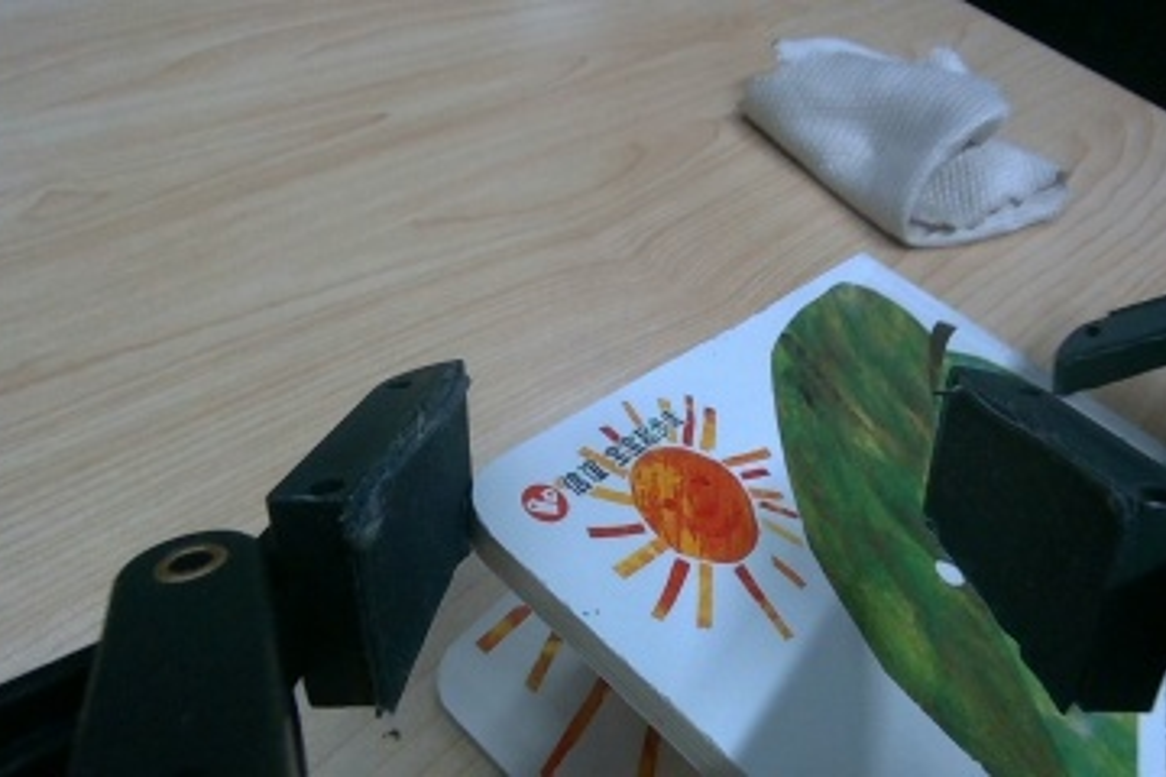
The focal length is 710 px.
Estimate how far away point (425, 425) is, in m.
0.081
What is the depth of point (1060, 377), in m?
0.184
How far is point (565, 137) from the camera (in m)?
0.266
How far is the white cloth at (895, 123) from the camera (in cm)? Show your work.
Actual size: about 12.4 cm
Edge pixels: (788, 41), (1027, 225)
Apparent size = sqrt((1027 - 788)^2 + (225 - 41)^2) = 302 px
Distance from the camera = focal length * actual size / apparent size = 710 * 12.4 / 302 = 29.2 cm
